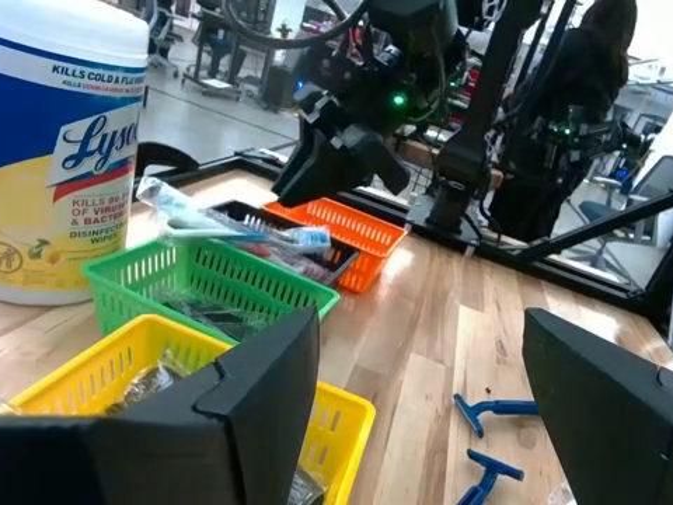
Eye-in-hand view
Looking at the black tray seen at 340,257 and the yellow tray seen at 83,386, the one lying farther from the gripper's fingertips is the black tray.
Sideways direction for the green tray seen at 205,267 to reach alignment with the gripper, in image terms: right.
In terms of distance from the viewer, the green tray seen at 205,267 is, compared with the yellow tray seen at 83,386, farther.
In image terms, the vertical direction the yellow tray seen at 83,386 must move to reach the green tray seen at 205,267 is up.
